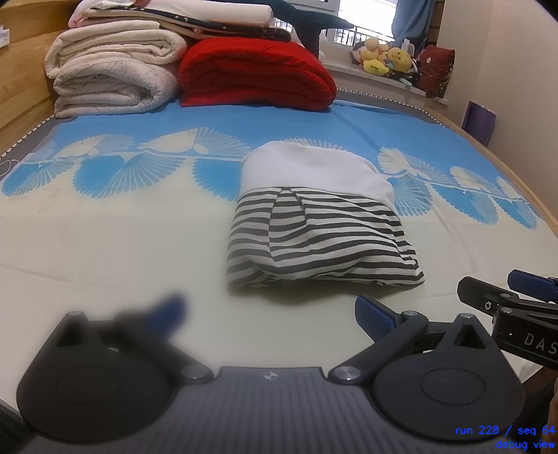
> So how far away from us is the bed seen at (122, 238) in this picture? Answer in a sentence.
The camera is separated from the bed seen at (122, 238) by 34.5 cm.
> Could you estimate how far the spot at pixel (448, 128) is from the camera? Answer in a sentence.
Seen from the camera, the spot at pixel (448, 128) lies at a depth of 111.7 cm.
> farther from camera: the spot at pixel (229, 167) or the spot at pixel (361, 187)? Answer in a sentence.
Of the pair the spot at pixel (229, 167) and the spot at pixel (361, 187), the one farther out is the spot at pixel (229, 167).
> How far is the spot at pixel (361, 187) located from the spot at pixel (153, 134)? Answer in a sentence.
In the real scene, the spot at pixel (361, 187) and the spot at pixel (153, 134) are separated by 55.4 cm, point to point.
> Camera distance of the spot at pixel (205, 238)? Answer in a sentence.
In this image, the depth of the spot at pixel (205, 238) is roughly 36.2 cm.
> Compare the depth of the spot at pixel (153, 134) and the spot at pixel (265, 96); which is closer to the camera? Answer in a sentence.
Comparing how far the spot at pixel (153, 134) and the spot at pixel (265, 96) are from the camera, the nearer is the spot at pixel (153, 134).
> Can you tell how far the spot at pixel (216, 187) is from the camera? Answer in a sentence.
The camera sees the spot at pixel (216, 187) at a depth of 46.1 cm.
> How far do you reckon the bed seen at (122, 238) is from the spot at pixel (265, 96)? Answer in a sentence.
The Euclidean distance from the bed seen at (122, 238) to the spot at pixel (265, 96) measures 72.8 cm.
